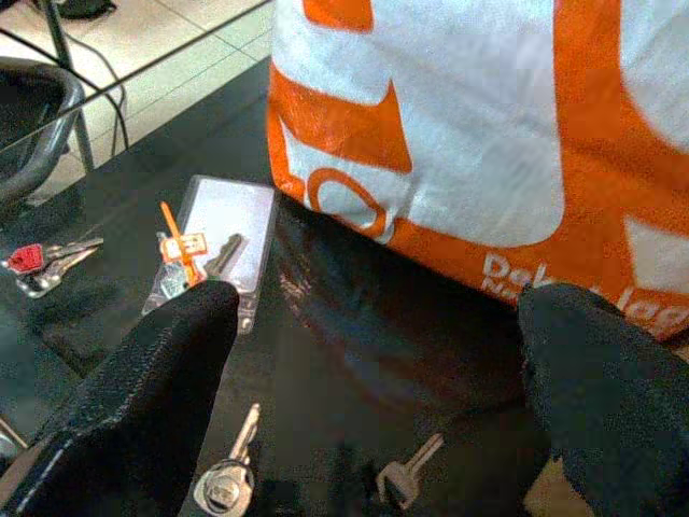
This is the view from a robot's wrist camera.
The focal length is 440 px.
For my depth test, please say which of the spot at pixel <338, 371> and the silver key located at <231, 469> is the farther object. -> spot at pixel <338, 371>
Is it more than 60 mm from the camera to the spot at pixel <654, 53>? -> yes
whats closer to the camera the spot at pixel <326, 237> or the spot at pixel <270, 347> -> spot at pixel <270, 347>
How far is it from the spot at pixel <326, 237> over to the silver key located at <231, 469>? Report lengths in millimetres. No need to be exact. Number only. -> 147
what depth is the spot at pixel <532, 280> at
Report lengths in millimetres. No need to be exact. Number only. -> 221
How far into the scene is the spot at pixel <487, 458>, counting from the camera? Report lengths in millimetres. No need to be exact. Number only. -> 234
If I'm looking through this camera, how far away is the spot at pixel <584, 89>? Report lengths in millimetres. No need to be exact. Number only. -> 147
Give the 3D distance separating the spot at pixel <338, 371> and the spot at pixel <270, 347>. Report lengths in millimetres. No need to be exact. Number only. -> 41
